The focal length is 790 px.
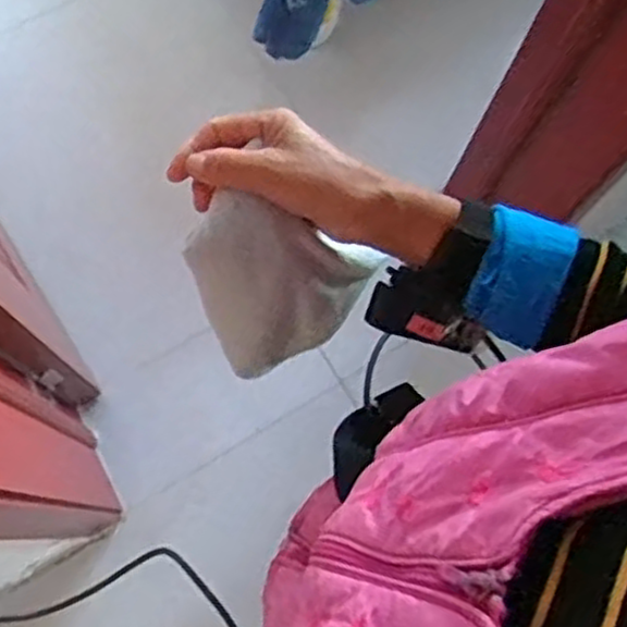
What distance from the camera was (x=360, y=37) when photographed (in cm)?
155.6

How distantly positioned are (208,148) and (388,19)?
114.6cm

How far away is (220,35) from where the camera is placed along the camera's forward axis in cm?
162.6

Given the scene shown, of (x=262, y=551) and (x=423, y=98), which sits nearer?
(x=262, y=551)

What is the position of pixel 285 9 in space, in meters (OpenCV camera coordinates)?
(-0.053, -0.578, 1.475)

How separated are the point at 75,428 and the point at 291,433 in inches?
15.44

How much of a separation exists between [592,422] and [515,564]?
2.33 inches

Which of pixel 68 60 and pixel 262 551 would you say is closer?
pixel 262 551

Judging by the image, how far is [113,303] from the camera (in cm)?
158.6

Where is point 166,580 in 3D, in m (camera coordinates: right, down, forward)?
(-0.245, 0.440, 1.324)

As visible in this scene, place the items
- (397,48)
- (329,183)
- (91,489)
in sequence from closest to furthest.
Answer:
1. (329,183)
2. (91,489)
3. (397,48)

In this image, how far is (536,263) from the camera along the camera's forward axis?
45.8 centimetres

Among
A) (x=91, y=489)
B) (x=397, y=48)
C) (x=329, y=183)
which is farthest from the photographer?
(x=397, y=48)

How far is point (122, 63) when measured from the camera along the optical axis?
1.644 meters

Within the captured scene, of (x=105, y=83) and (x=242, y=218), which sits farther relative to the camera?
(x=105, y=83)

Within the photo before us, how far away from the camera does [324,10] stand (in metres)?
1.482

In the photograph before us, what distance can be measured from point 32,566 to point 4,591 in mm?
54

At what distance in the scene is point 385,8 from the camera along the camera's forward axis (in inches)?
58.70

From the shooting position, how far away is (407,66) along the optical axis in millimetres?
1629

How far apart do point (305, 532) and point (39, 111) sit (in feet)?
4.496

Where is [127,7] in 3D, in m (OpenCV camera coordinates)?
(-0.384, -0.634, 1.592)

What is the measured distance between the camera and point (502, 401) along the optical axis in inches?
12.84

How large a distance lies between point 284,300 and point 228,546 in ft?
3.264
